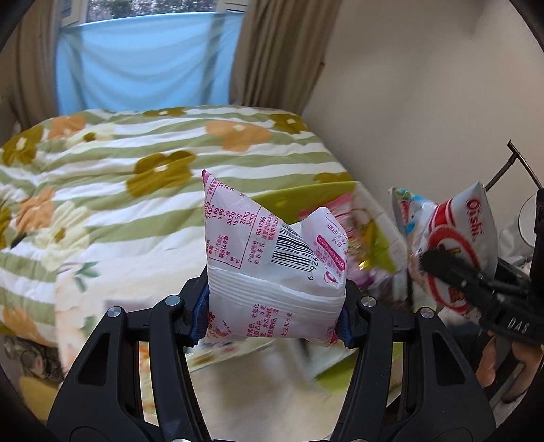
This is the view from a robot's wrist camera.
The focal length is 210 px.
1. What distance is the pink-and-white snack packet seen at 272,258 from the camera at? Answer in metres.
0.082
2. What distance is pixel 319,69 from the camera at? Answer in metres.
1.110
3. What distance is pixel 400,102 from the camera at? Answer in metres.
0.722
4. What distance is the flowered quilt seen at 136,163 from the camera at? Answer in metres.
0.663
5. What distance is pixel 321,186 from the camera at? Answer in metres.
0.373
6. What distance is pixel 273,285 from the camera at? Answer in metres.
0.079
